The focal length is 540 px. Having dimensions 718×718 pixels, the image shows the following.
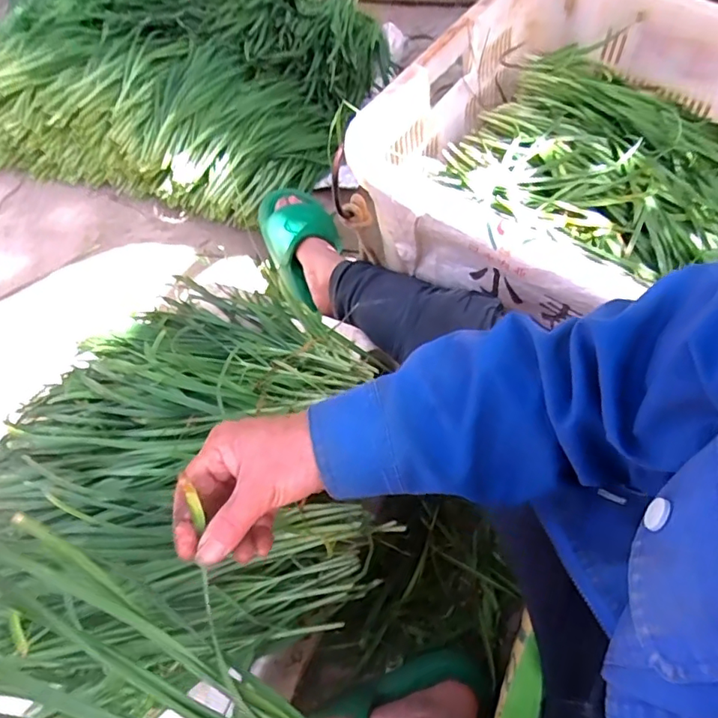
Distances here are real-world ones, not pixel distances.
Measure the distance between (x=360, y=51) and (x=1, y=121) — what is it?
702 mm

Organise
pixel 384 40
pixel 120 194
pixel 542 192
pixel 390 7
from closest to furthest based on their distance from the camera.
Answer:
1. pixel 542 192
2. pixel 120 194
3. pixel 384 40
4. pixel 390 7

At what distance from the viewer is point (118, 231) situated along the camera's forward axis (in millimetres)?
1057

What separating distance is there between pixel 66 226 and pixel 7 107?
204 mm

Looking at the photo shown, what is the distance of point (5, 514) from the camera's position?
1.815 feet

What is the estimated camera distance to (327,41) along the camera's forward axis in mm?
1100

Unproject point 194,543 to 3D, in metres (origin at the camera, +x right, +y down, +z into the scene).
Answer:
(-0.104, 0.120, 0.351)

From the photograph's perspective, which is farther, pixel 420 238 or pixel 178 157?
pixel 178 157

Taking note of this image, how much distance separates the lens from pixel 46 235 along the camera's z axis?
1069 mm

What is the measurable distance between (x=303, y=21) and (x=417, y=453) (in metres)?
1.07

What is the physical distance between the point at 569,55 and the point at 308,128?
50.1 cm

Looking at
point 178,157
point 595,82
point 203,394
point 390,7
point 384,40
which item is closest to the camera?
point 203,394

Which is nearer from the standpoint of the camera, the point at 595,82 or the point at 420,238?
the point at 420,238

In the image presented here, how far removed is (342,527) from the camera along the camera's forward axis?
502 millimetres

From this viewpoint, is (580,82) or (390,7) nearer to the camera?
(580,82)

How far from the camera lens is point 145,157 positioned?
980 mm

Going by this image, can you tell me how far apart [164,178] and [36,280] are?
29.3cm

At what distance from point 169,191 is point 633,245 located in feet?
2.58

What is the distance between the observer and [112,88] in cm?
95.3

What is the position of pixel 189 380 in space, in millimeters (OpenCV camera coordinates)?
(-173, 24, 579)

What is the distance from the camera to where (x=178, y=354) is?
2.143 feet

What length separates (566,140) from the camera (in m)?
0.70

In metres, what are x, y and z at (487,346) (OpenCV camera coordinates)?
(0.088, -0.008, 0.361)
